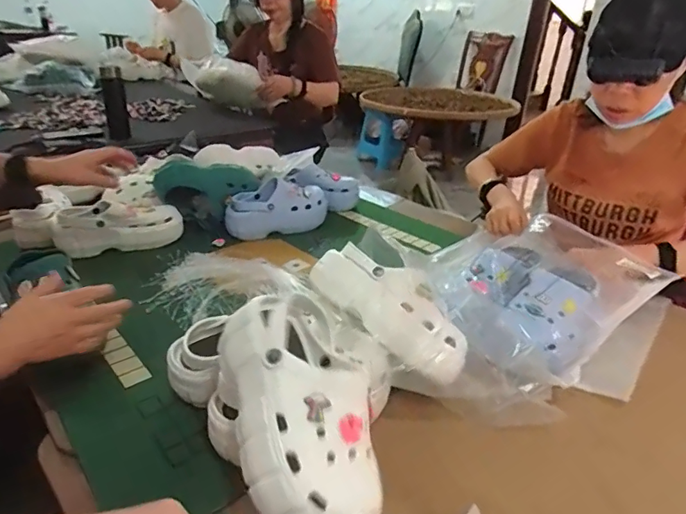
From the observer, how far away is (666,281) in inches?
32.02

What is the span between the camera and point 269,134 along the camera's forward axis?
67.47 inches

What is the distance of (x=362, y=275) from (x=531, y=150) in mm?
637

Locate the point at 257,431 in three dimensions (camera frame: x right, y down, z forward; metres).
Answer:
(-0.081, 0.163, 0.455)

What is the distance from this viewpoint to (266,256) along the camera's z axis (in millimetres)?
994

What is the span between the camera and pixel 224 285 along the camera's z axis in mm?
866

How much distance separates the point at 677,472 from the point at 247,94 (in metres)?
1.55

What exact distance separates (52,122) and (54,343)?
3.717ft

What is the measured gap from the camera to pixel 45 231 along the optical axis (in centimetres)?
94.1

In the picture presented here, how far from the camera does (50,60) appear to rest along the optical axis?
6.153ft

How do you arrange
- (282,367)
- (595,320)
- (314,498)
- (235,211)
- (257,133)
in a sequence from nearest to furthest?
(314,498) → (282,367) → (595,320) → (235,211) → (257,133)

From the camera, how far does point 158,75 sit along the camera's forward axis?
236.8 centimetres

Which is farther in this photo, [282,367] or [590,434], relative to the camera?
[590,434]

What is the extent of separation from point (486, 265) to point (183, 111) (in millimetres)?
1345

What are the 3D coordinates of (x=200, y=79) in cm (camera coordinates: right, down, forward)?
(-49.7, -61.7, 167.9)

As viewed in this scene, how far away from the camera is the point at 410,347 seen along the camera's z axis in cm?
62.4

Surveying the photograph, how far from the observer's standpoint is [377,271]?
680 mm

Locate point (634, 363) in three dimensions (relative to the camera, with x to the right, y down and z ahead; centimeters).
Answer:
(42.0, 15.4, 74.5)

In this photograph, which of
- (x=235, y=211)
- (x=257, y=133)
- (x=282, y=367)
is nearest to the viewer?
(x=282, y=367)

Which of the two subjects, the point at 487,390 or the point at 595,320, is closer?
the point at 487,390

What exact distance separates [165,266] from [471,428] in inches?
24.52

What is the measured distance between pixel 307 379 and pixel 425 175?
4.317 ft
